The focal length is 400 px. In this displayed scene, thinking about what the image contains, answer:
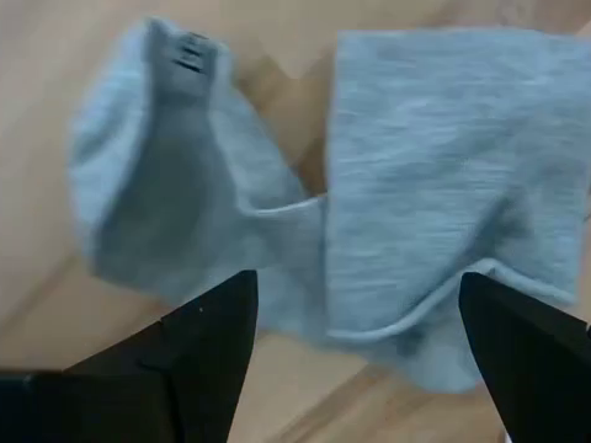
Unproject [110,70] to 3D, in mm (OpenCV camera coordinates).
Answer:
(-50, -41, 111)

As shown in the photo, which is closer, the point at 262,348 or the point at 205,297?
the point at 205,297

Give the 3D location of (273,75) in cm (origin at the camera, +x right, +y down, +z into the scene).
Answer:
(-0.7, -4.6, 12.5)

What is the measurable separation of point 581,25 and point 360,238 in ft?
0.315

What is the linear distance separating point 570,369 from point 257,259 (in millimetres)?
88

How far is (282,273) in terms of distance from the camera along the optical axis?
127 mm

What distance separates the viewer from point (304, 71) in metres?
0.125

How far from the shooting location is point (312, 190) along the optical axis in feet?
0.434

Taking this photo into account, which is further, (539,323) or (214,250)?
(214,250)

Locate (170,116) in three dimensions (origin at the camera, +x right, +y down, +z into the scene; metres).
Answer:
(-0.035, -0.029, 0.113)

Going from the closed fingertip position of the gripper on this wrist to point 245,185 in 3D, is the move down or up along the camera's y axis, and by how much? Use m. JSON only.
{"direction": "up", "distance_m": 0.030}

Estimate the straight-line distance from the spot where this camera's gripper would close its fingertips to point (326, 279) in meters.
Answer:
0.009

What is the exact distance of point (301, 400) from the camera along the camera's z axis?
0.151 metres

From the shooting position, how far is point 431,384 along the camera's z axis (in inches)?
5.21

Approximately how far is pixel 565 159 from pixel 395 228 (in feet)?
0.178

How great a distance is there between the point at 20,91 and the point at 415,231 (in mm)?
130

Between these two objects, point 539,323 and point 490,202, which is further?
point 490,202

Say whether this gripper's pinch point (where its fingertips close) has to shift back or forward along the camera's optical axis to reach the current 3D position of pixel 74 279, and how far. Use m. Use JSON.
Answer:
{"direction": "forward", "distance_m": 0.036}

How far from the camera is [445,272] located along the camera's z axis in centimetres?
11.0

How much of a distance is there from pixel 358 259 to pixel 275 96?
58 mm

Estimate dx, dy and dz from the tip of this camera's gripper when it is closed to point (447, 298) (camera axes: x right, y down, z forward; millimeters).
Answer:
(27, 2, 3)

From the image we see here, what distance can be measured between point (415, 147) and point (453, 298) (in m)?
0.044

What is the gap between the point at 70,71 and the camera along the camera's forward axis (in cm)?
12.9

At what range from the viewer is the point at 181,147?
116 millimetres

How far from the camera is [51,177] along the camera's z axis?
137mm
